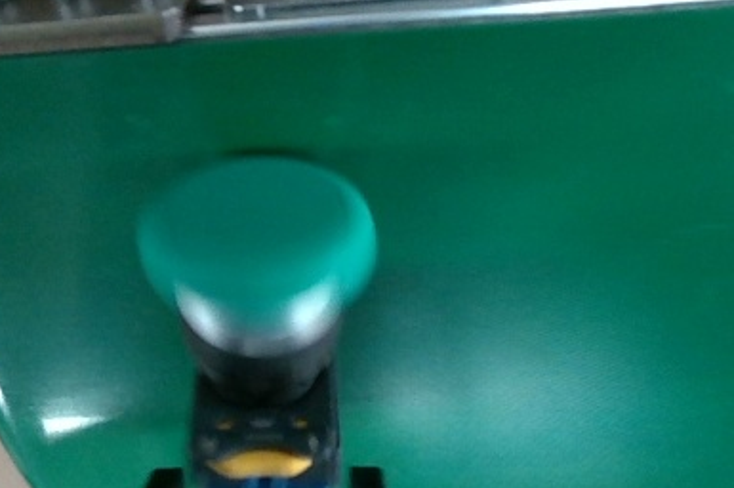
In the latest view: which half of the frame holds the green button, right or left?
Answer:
left
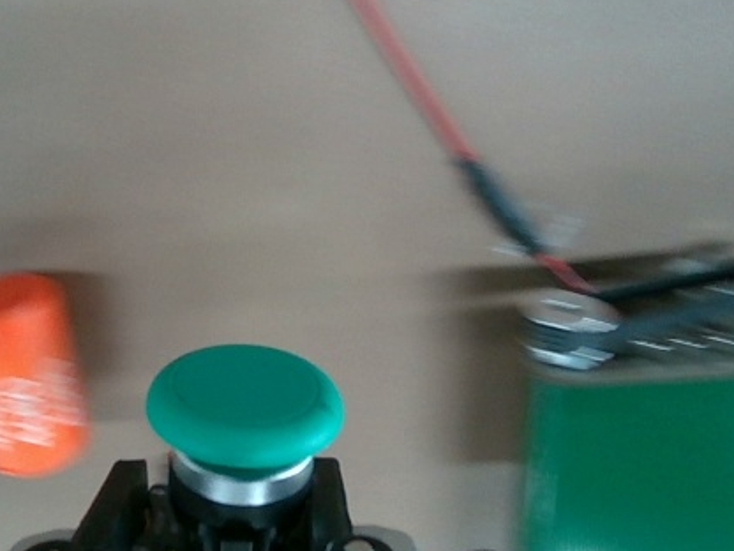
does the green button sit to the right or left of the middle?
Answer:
left
